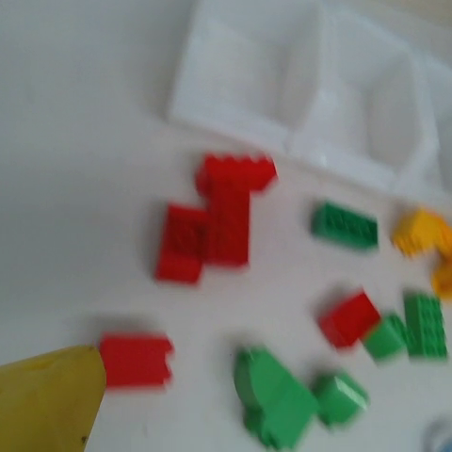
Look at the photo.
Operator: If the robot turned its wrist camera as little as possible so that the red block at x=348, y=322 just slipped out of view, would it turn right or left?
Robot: Left
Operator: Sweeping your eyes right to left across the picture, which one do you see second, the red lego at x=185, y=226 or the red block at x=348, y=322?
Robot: The red lego
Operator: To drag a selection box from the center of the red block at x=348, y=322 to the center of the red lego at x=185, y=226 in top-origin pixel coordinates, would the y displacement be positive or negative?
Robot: Negative
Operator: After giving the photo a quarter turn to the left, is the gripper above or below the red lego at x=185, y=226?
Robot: Above
